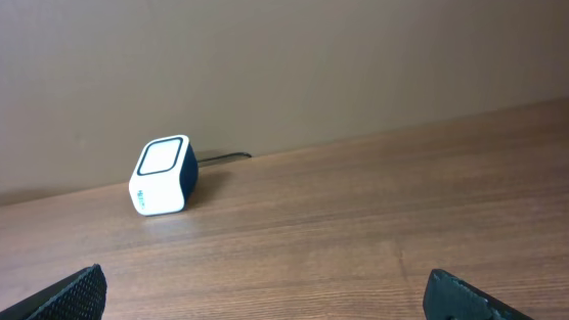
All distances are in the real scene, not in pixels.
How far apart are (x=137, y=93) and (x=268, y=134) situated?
25.3 centimetres

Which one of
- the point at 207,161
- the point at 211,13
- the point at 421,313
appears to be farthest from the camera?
the point at 207,161

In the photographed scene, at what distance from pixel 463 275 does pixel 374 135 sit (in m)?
0.34

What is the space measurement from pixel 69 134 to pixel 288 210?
19.14 inches

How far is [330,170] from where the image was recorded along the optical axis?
531 mm

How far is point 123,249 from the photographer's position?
1.486ft

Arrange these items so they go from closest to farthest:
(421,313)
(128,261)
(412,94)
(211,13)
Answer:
(421,313) < (128,261) < (211,13) < (412,94)

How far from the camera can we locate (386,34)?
540mm

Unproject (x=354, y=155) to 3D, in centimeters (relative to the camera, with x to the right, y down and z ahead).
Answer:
(11.4, -0.7, 55.5)

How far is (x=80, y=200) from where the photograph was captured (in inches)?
25.29

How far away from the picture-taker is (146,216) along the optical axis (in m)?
0.53

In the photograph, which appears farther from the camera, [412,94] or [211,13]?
[412,94]

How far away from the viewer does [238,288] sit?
345 mm

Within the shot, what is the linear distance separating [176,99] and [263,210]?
280mm

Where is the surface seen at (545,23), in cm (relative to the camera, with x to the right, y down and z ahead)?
(39.7, -20.9, 52.7)

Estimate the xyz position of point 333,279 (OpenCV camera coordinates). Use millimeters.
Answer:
(47, 118, 329)

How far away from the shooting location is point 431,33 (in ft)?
1.76

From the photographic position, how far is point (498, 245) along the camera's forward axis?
325 millimetres

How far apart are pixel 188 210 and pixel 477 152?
1.420 ft

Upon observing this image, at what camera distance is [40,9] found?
0.53 metres

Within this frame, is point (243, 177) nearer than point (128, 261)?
No

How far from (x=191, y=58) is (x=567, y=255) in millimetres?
548

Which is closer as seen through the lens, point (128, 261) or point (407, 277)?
point (407, 277)
